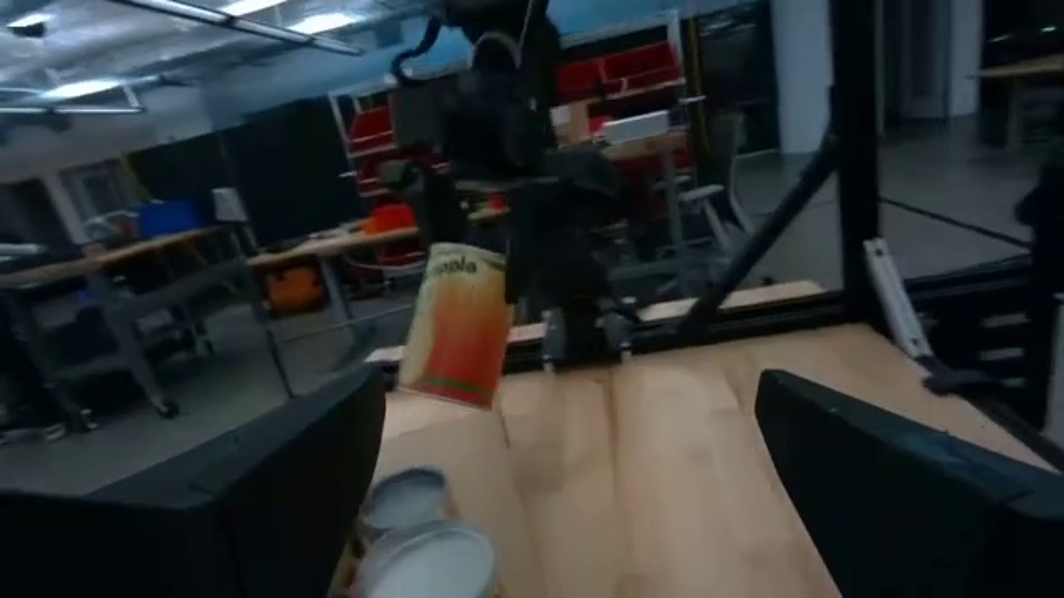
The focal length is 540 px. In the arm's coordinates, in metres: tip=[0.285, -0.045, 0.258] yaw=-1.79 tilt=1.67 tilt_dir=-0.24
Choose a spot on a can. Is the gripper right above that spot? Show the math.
Can: at (463, 314)
Spot straight below the gripper: below the picture
Error right in the picture ≈ -0.064 m
Error up in the picture ≈ 0.231 m
Picture right, in the arm's axes = (cos(yaw), sin(yaw)) = (cos(-1.79), sin(-1.79)) = (-0.217, -0.976)
Picture up, in the arm's axes = (-sin(yaw), cos(yaw)) = (0.976, -0.217)
Move = error right · picture right + error up · picture up = -0.064 · (-0.217, -0.976) + 0.231 · (0.976, -0.217) = (0.239, 0.012) m
Target = tip + move = (0.285, -0.045) + (0.239, 0.012) = (0.524, -0.033) m
Distance to move = √(0.239² + 0.012²) = 0.239 m
Lined up (within 0.02 m)? 0.239 ≥ 0.02, so no
